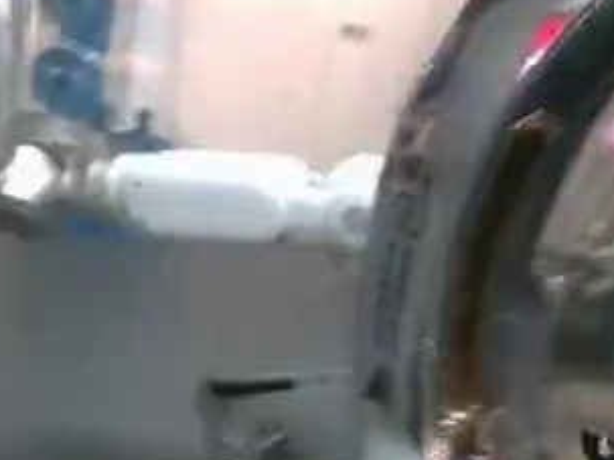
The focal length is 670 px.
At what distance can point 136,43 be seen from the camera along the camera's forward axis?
3.251 metres

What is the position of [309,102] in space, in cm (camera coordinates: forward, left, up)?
(350.4, -2.5, 63.9)

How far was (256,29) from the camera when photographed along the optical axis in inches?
135.00

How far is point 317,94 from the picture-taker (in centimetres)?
349.7

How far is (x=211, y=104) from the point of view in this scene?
3469 millimetres

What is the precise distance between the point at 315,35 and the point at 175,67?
2.278 feet

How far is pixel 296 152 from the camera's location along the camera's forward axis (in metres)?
3.541

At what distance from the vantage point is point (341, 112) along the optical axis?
3517 mm

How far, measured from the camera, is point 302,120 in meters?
3.516

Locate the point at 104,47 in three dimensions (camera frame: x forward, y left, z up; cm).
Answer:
(318.3, 86.9, 79.0)

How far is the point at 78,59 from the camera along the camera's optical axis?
3.163 meters

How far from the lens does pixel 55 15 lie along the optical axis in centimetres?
312.0

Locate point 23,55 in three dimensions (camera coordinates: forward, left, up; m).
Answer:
(3.122, 1.182, 0.728)
